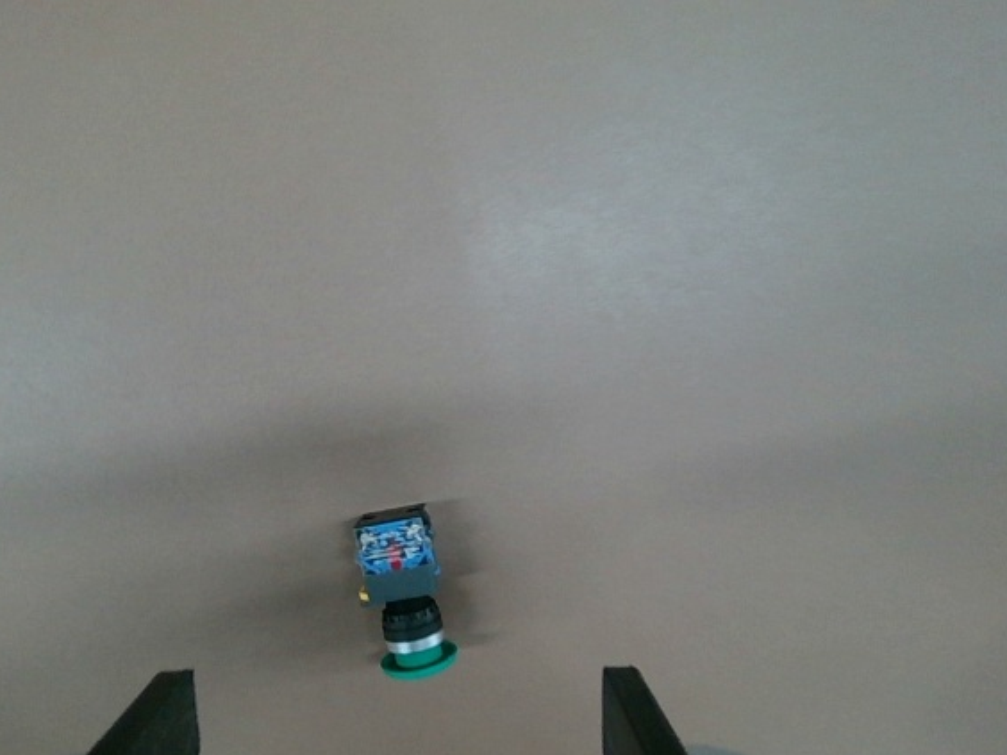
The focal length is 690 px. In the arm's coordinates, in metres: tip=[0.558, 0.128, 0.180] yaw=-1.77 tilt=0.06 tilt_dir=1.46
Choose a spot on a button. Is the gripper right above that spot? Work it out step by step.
Button: pixel (402, 597)
Going straight down, the gripper lands at: (442, 503)
Error right in the image ~ -0.019 m
Error up in the image ~ -0.038 m
Image right, in the arm's axes = (cos(yaw), sin(yaw)) = (cos(-1.77), sin(-1.77)) = (-0.198, -0.980)
Image up, in the arm's axes = (-sin(yaw), cos(yaw)) = (0.980, -0.198)
Move = error right * image right + error up * image up = -0.019 * (-0.198, -0.980) + (-0.038) * (0.980, -0.198) = (-0.033, 0.026) m
Goal = tip + move = (0.558, 0.128) + (-0.033, 0.026) = (0.525, 0.154) m
Distance to move = sqrt((-0.033)**2 + 0.026**2) = 0.042 m
Lined up (within 0.02 m)? 0.042 >= 0.02, so no
